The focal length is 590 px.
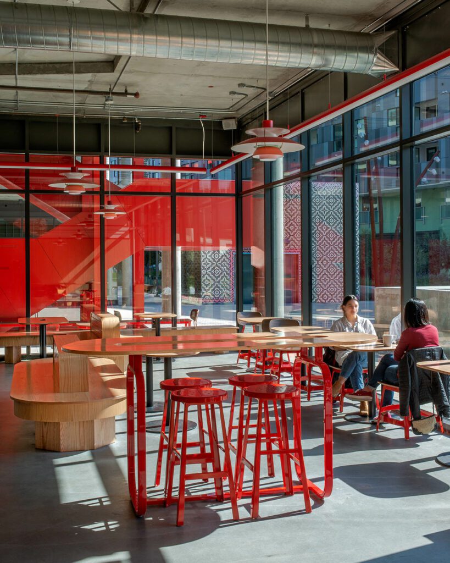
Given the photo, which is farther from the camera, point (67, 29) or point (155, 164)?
point (155, 164)

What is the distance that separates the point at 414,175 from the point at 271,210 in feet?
14.2

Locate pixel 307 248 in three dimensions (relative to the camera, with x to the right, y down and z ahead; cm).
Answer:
(124, -50, 880)

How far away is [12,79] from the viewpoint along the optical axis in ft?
28.6

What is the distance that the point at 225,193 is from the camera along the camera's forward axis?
11.8 metres

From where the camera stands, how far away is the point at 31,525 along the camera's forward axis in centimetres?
359

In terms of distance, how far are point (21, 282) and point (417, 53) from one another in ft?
25.5

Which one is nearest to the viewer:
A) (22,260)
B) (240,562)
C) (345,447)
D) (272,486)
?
(240,562)

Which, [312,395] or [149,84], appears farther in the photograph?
[149,84]

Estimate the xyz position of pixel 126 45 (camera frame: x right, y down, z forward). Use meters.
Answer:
(-0.92, -2.20, 5.48)

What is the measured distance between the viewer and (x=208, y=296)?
1167 cm

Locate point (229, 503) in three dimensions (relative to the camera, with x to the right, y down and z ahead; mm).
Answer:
(29, 1481, 3932)

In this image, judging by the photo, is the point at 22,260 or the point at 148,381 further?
the point at 22,260

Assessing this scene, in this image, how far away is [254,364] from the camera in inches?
381

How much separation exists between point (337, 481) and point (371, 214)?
3826 millimetres

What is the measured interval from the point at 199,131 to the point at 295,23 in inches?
196

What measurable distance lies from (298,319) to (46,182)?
17.3 ft

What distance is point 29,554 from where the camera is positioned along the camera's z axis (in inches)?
126

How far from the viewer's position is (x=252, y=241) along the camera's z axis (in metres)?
11.3

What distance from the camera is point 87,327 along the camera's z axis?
10172 millimetres

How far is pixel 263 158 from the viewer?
4.42 m

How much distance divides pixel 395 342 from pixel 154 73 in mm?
5189

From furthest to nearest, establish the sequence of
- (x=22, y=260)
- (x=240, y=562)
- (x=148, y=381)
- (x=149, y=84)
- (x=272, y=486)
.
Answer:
(x=22, y=260), (x=149, y=84), (x=148, y=381), (x=272, y=486), (x=240, y=562)
